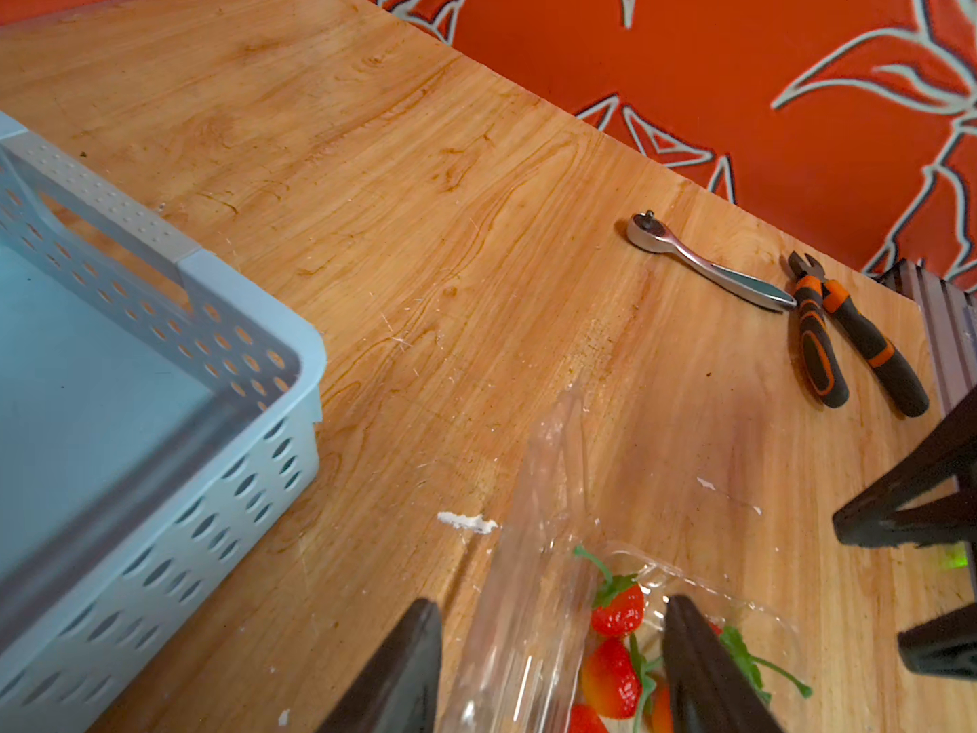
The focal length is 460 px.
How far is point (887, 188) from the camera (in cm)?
45.2
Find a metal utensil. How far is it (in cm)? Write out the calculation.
Location: (651, 236)
Edges: (629, 219), (782, 311)
Span in pixels = sqrt((782 - 629)^2 + (311 - 219)^2) = 179 px
Physical span ≈ 14.2 cm
Distance = focal length * physical span / span in pixels = 460 * 14.2 / 179 = 36.5 cm
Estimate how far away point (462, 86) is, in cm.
41.7
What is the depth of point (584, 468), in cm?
24.8
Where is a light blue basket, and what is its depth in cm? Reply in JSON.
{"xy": [104, 422], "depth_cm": 19.3}
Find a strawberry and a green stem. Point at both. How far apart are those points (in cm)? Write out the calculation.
Strawberry: at (610, 683), depth ≈ 18.8 cm
Green stem: at (759, 660), depth ≈ 22.0 cm
Difference across the image ≈ 7.7 cm
Depth difference = 22.0 - 18.8 = 3.2 cm
Straight-line distance = sqrt(difference across the image^2 + depth difference^2) = sqrt(7.7^2 + 3.2^2) = 8.3 cm
